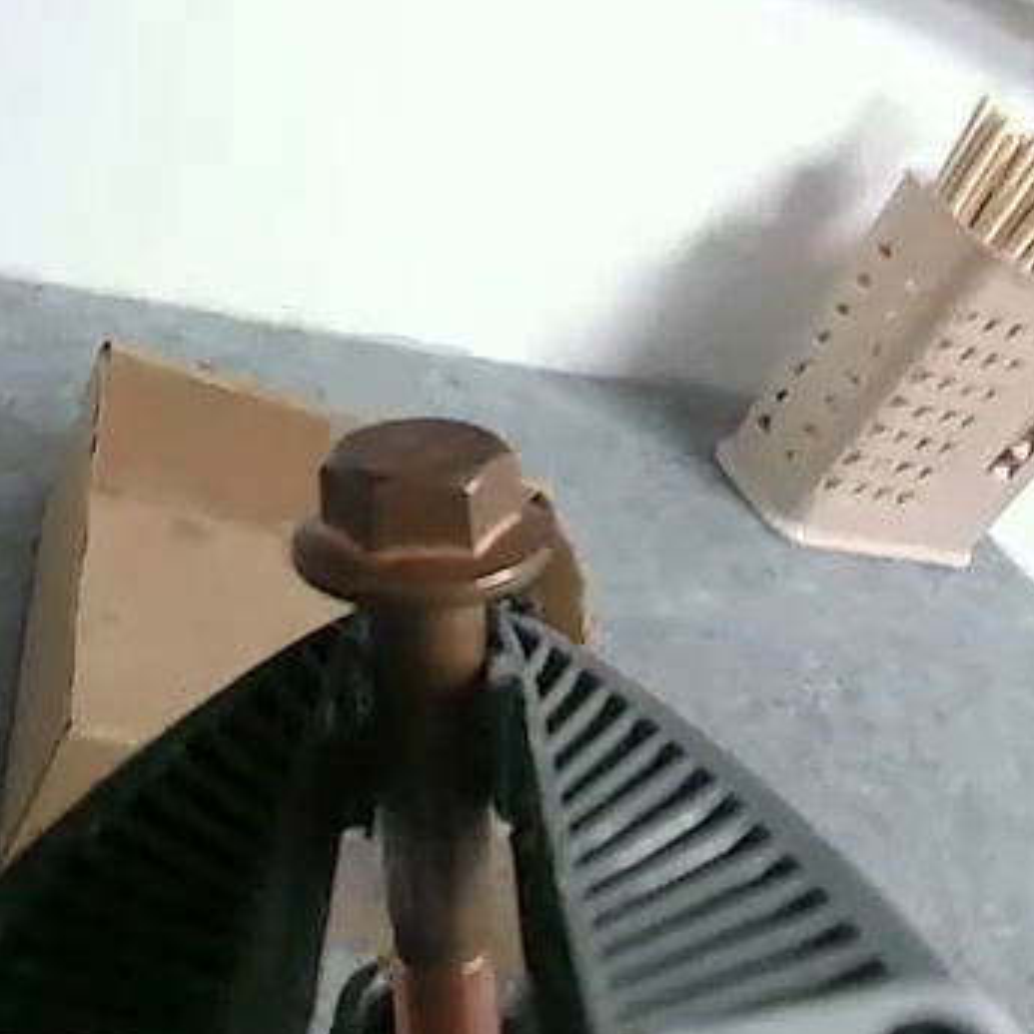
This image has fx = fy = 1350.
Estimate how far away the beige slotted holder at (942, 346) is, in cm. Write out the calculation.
Real size ≈ 15.6 cm
Edges: (833, 548), (1027, 267)
Size in the image = √((1027 − 833)² + (548 − 267)²) = 341 px
Depth = focal length × real size / size in the image = 1350 × 15.6 / 341 = 61.8 cm
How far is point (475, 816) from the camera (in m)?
0.12
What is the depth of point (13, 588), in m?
0.38
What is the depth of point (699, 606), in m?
0.54
